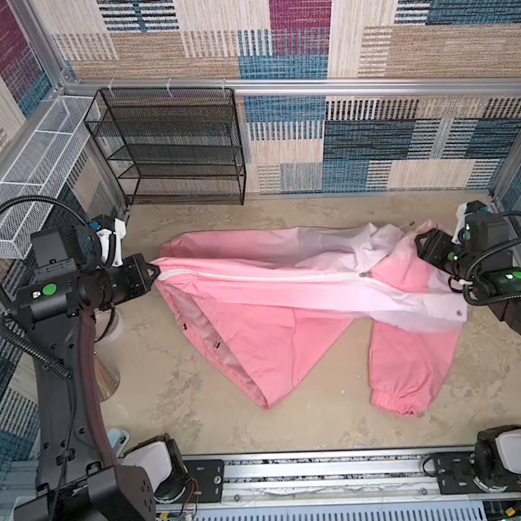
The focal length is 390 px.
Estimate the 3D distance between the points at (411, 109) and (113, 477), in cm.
100.0
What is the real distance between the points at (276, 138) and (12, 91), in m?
0.608
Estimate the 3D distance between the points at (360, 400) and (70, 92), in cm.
98.2
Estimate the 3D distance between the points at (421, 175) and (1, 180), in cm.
105.9
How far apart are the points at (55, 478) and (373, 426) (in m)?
0.611
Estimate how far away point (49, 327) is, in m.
0.452
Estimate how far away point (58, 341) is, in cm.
44.3
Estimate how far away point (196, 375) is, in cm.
88.3
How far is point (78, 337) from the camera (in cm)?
45.3
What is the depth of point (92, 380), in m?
0.457
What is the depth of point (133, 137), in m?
1.095
